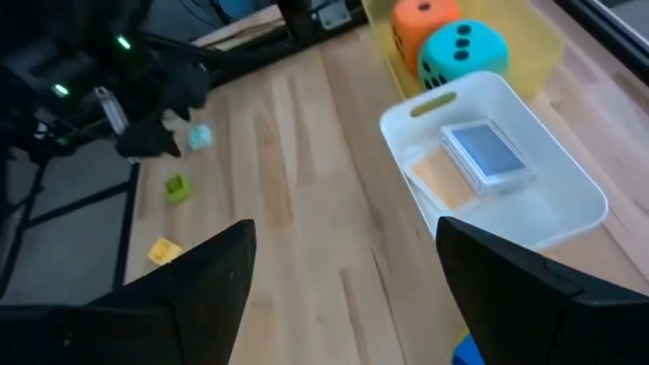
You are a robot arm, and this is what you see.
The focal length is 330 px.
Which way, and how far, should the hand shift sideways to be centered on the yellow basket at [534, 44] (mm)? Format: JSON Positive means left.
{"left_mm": -236}
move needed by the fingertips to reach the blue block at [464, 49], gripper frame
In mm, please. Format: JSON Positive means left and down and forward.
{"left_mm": -154, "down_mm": -65, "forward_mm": 315}
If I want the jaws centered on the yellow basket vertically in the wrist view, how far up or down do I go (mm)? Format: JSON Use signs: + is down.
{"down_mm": -71}
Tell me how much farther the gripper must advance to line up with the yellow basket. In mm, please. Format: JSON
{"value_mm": 317}
